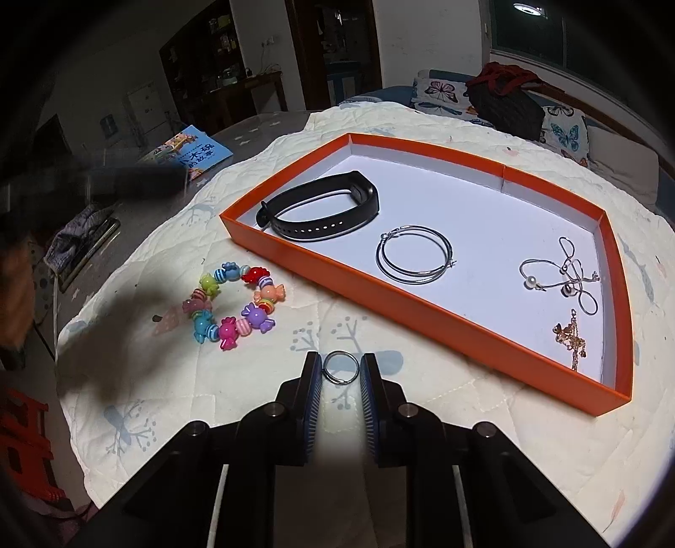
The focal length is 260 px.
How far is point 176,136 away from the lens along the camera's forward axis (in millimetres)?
373

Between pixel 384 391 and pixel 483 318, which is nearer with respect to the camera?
pixel 384 391

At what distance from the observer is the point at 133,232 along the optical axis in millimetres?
296

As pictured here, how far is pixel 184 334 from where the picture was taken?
14.5 cm

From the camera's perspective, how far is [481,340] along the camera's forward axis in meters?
0.096

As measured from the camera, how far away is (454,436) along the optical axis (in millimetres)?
67

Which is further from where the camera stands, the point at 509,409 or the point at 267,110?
the point at 267,110

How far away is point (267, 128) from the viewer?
475mm

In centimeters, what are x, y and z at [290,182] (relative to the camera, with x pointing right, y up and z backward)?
(-4.6, 10.4, -23.1)

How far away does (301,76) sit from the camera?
5.944 ft

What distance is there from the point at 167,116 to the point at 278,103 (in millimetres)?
2360

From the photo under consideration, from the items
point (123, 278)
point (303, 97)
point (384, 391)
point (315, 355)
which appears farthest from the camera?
point (303, 97)

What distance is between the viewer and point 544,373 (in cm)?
8.1

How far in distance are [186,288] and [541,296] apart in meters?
0.249

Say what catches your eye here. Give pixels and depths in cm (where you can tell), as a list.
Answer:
- colourful candy-bead bracelet (231, 301)
- orange tray (446, 314): 10.0 cm
- silver pearl chain (565, 273)
- black wristband (320, 207): 21.2 cm
- gold chain (571, 334)
- small silver ring (340, 367)

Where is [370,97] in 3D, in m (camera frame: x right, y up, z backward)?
(0.168, 1.023, -1.087)

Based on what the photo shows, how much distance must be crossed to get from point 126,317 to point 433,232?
0.828 ft

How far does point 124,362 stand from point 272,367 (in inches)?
4.83
